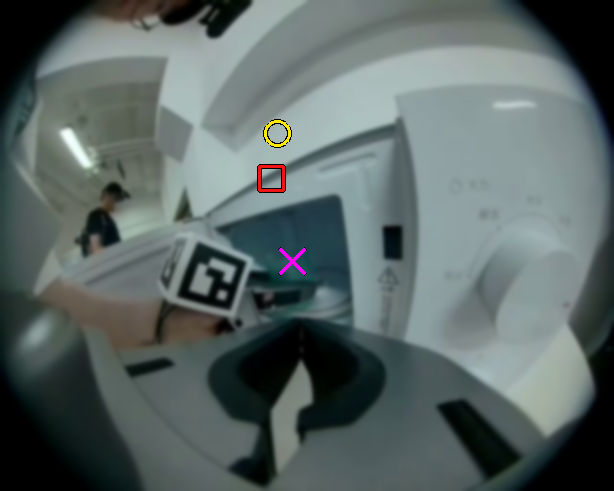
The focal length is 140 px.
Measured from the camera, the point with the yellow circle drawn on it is 43.1 centimeters away.
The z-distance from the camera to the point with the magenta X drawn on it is 22.0 centimeters.
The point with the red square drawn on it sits 12.6 centimeters from the camera.
